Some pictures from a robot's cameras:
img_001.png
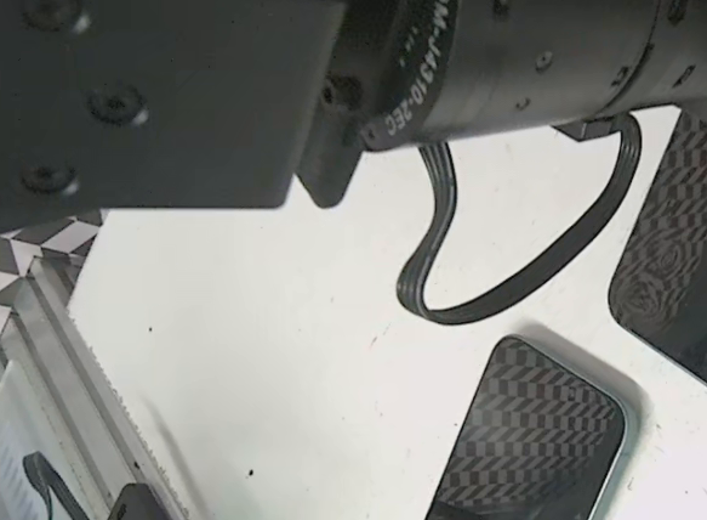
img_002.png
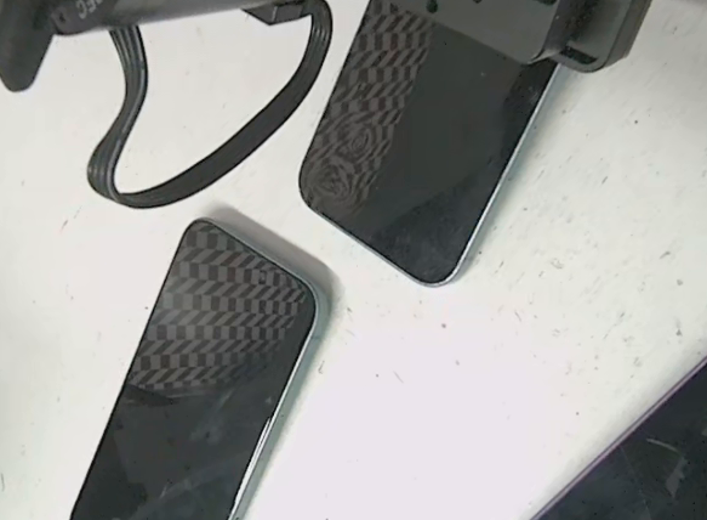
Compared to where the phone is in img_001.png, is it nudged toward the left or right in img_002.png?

Left.

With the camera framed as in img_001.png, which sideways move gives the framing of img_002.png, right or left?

Right.

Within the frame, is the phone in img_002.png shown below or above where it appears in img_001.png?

Above.

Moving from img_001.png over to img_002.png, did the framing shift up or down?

Down.

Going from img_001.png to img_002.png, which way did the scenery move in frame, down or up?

Up.

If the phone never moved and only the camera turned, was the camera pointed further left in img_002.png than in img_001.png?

No.

